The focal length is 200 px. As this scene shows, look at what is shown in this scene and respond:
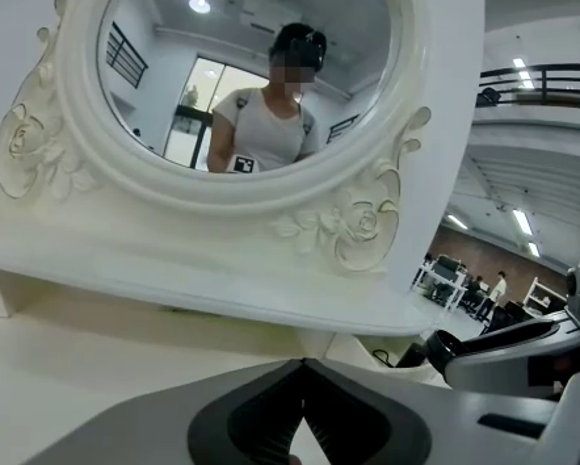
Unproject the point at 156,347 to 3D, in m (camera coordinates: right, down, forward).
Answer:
(-0.149, 0.121, 0.174)

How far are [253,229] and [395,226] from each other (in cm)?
23.4

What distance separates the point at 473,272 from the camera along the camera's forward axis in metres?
3.131

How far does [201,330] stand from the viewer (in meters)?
0.225

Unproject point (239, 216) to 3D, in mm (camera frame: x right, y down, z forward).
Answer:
(-64, -21, 251)

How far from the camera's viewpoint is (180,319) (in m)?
0.229

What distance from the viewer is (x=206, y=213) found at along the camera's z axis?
23.2 cm

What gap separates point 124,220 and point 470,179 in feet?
13.614

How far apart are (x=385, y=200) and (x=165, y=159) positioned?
0.315 metres

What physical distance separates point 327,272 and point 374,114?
9.76 inches

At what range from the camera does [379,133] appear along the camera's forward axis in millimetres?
258

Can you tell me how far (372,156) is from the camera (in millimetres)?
267

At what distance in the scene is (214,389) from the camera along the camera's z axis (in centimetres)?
6.1

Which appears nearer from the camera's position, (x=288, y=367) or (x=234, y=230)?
(x=288, y=367)

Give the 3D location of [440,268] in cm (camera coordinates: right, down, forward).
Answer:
(321.5, 69.3, 355.0)

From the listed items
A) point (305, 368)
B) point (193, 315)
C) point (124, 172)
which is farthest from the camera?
point (193, 315)

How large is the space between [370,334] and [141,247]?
279 millimetres

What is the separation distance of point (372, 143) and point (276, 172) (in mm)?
142

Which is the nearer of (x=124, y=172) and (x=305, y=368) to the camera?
(x=305, y=368)

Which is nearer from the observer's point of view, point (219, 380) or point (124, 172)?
point (219, 380)

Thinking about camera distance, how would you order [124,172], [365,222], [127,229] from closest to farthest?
[124,172] → [127,229] → [365,222]

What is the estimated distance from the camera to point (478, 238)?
315.9 centimetres

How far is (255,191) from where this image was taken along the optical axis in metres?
0.236
